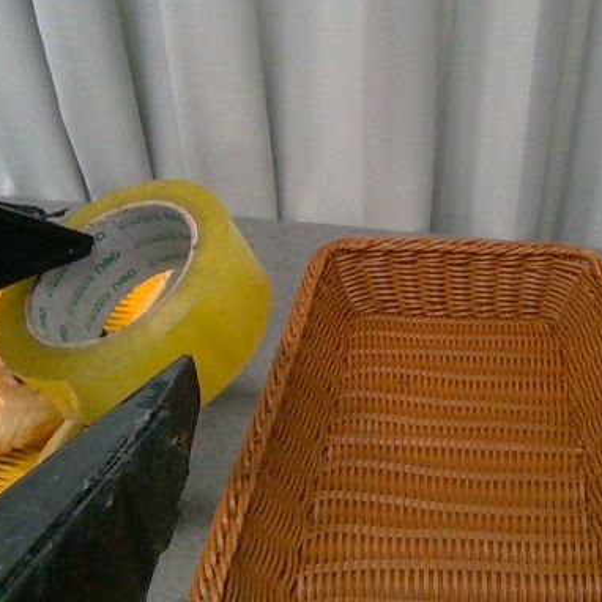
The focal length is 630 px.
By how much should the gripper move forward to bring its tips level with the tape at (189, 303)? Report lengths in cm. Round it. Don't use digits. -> Fourteen centimetres.
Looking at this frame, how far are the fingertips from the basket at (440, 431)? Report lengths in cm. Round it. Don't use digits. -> Thirty-five centimetres.
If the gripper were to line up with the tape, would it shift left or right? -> Left.
